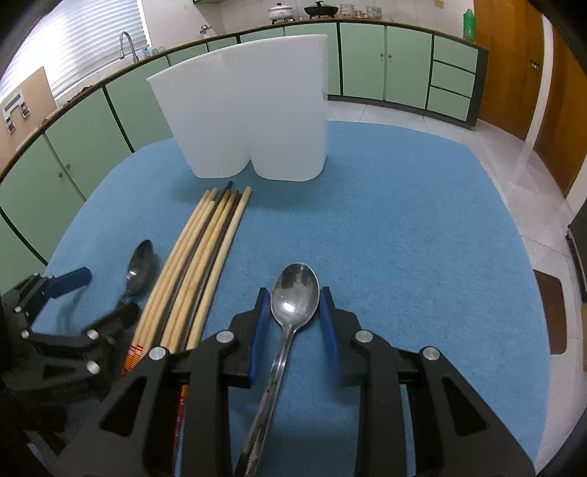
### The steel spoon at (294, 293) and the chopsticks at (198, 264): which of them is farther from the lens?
chopsticks

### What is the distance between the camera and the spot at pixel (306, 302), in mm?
123

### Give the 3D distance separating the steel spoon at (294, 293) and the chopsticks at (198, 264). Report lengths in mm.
72

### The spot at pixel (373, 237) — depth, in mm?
151

